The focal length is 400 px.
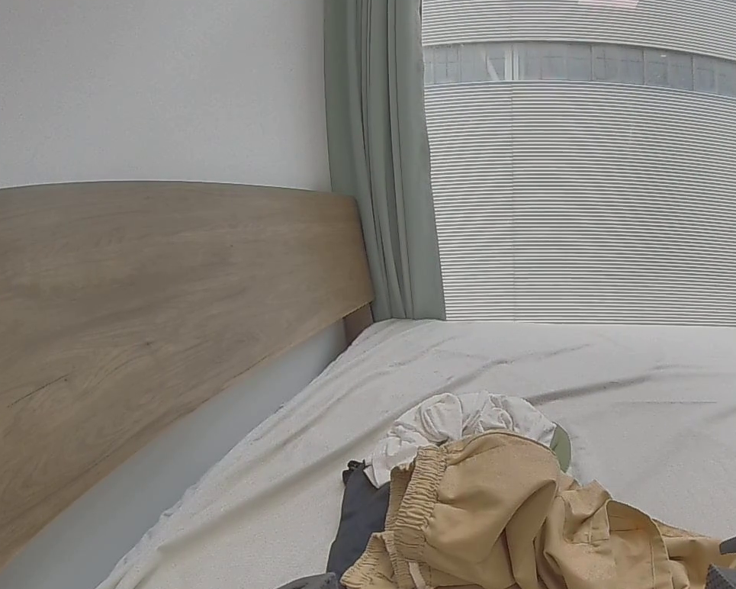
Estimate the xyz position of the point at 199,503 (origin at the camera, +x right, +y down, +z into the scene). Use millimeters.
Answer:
(-269, 288, 549)

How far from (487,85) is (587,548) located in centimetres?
155.2

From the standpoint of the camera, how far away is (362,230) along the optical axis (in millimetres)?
1513

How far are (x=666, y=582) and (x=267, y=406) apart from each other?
2.835ft

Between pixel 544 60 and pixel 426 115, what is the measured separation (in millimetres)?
490

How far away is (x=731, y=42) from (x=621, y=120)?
0.617 m

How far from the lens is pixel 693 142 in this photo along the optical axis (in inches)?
45.80

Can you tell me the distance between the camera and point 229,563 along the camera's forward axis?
0.434m

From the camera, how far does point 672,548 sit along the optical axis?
0.280m

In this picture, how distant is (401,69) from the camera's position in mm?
1318

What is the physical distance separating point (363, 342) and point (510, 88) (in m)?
1.072

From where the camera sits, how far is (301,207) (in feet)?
3.746

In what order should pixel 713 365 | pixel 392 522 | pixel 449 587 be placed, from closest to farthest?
pixel 449 587
pixel 392 522
pixel 713 365

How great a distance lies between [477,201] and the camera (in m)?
1.481

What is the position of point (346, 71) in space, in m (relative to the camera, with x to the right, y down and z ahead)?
(-0.116, -0.795, 1.418)

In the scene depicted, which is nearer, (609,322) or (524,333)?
(524,333)

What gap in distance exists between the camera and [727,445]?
1.447ft

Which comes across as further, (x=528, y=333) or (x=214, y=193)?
(x=528, y=333)

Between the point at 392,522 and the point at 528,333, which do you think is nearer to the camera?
the point at 392,522

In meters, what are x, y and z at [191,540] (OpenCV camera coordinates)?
(-0.259, 0.303, 0.472)

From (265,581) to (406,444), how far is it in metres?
0.270

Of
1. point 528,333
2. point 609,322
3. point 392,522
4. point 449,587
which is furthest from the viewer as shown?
point 609,322

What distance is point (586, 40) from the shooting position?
1261mm
